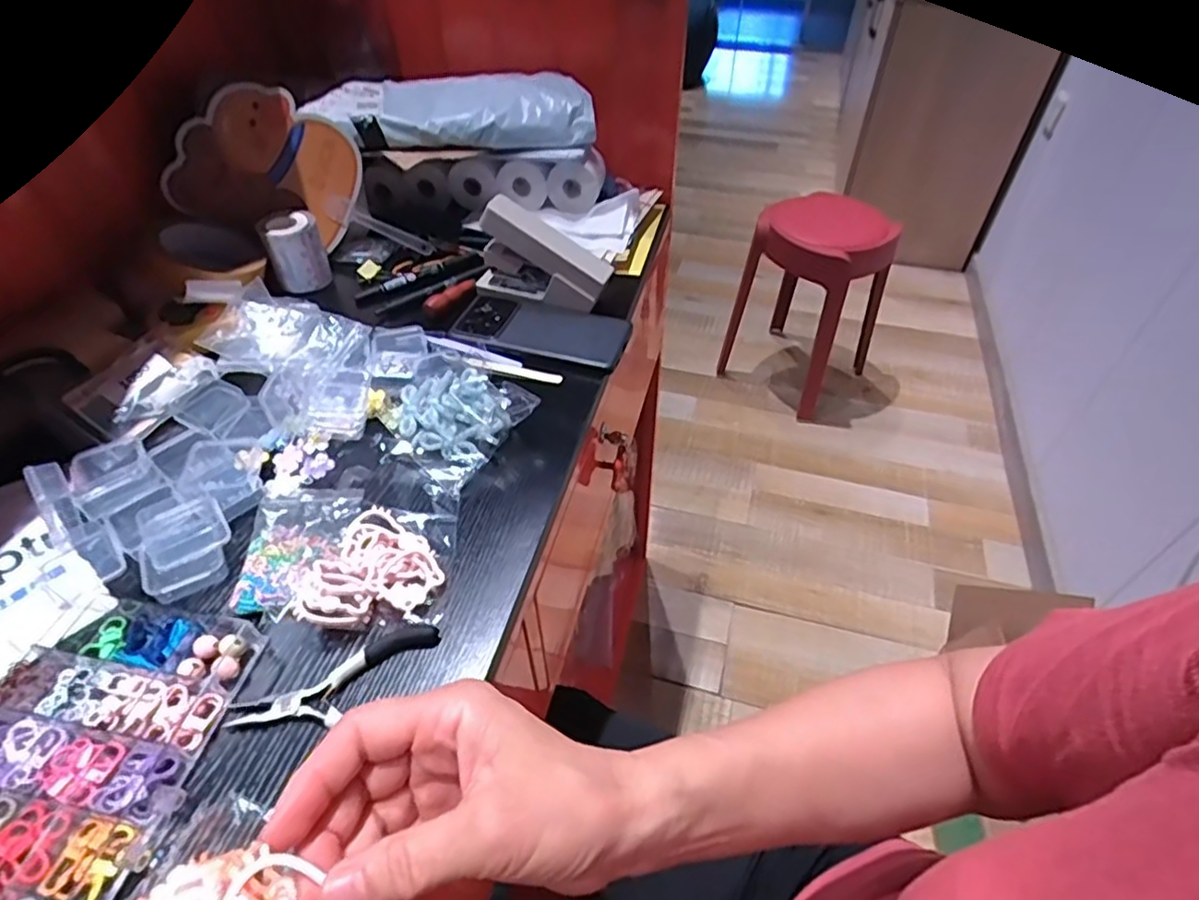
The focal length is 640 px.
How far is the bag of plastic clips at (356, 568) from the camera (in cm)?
40.4
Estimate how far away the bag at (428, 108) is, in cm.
68.6
